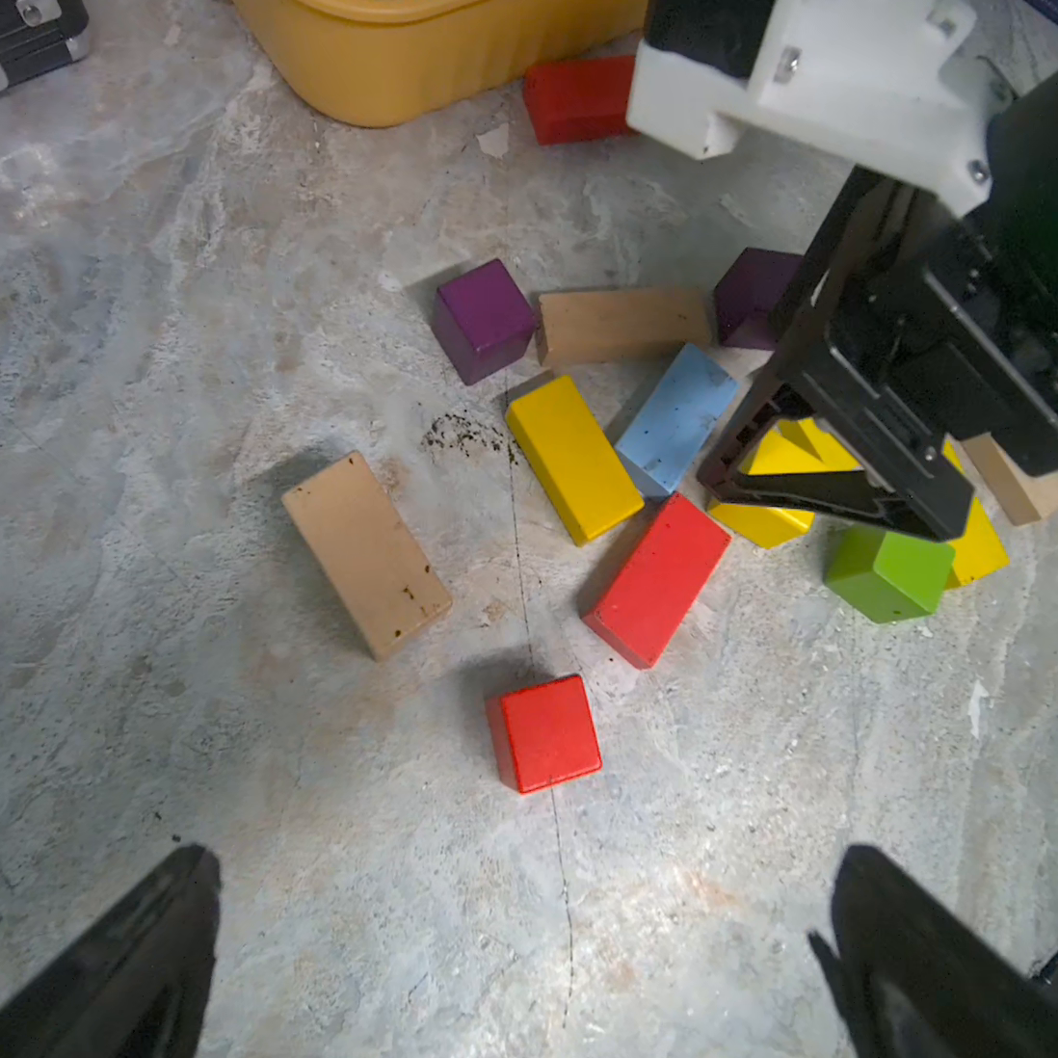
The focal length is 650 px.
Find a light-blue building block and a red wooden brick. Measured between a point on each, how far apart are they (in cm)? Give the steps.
Light-blue building block: at (674, 423), depth ≈ 26.5 cm
Red wooden brick: at (648, 599), depth ≈ 24.2 cm
Gap across the image ≈ 6.6 cm
Depth gap = 26.5 - 24.2 = 2.3 cm
Straight-line distance = sqrt(gap across the image^2 + depth gap^2) = sqrt(6.6^2 + 2.3^2) = 7.0 cm
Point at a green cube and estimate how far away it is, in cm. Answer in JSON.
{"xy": [886, 575], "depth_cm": 25.0}
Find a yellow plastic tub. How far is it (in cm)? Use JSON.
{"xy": [378, 62], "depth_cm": 25.3}
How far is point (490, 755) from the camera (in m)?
0.231
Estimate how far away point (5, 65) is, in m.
0.242
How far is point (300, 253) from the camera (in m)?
0.267
